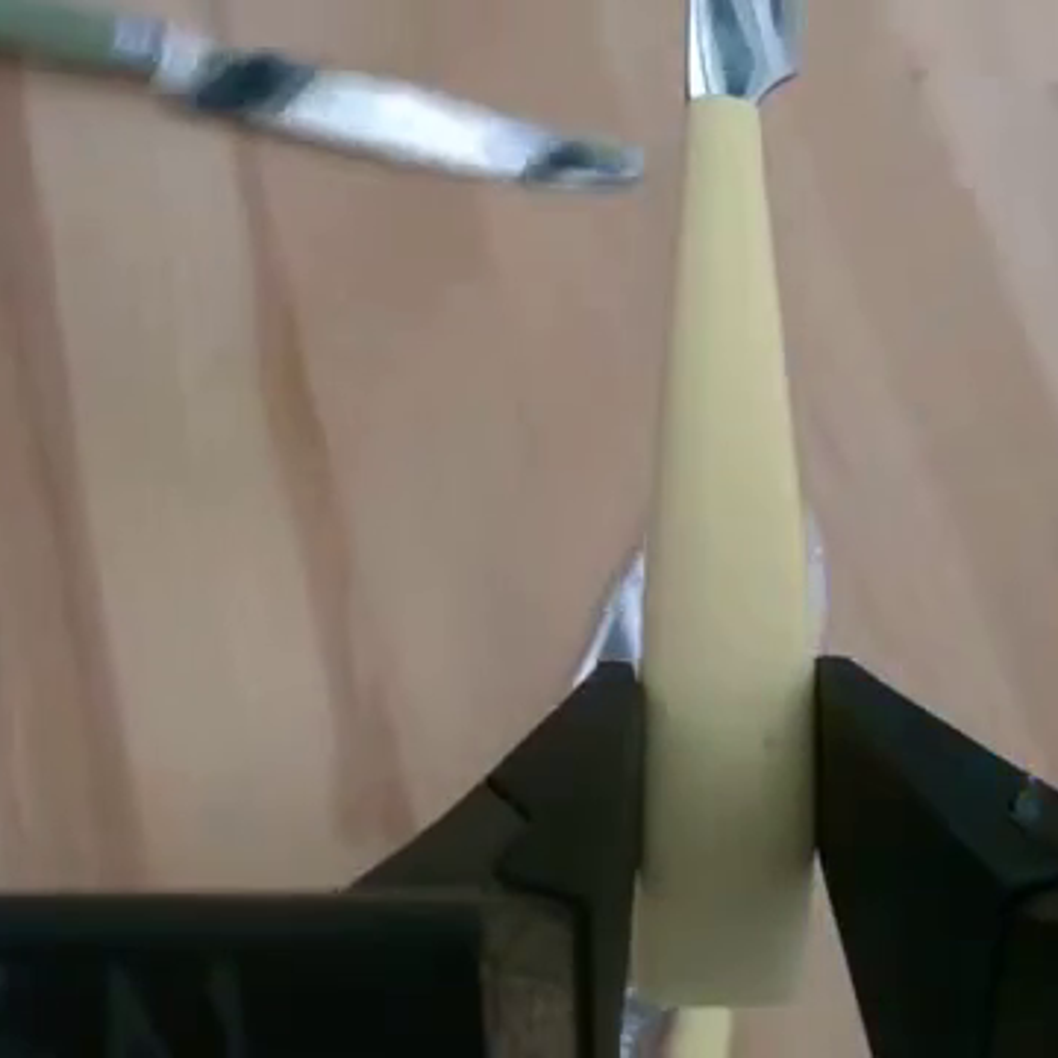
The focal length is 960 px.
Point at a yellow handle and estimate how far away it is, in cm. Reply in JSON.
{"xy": [721, 921], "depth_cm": 9.2}
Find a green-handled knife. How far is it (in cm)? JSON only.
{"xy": [380, 119], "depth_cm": 22.8}
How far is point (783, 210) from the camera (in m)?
0.249
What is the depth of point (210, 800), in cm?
17.6
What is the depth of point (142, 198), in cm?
20.8
